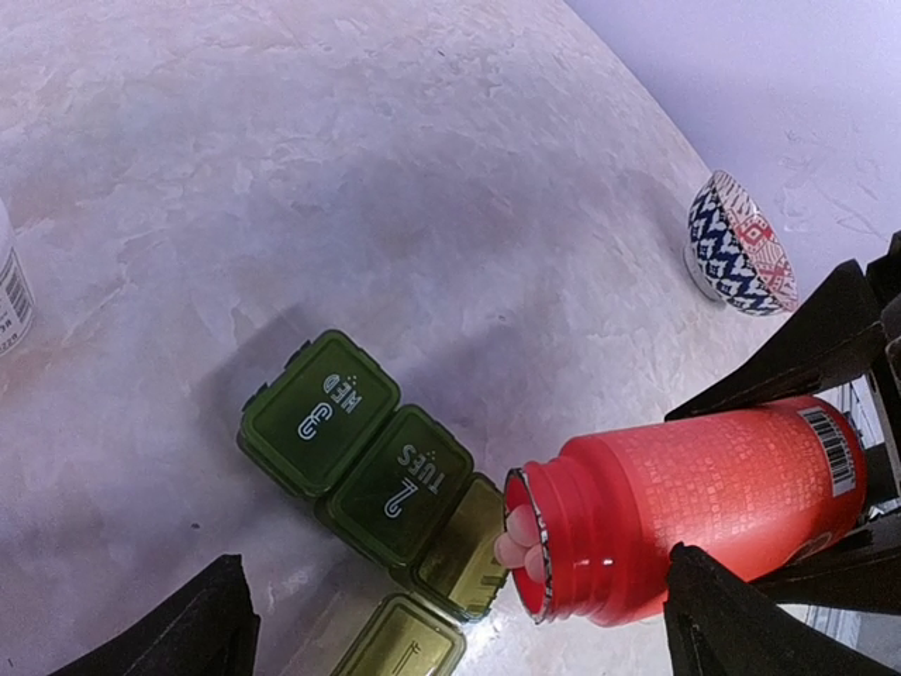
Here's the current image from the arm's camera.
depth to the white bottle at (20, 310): 96mm
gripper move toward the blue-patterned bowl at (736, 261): right by 181mm / up by 9mm / forward by 209mm
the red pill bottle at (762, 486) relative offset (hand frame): right by 73mm / up by 11mm / forward by 11mm
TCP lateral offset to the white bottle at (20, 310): left by 115mm
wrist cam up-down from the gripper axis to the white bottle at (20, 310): up by 51mm
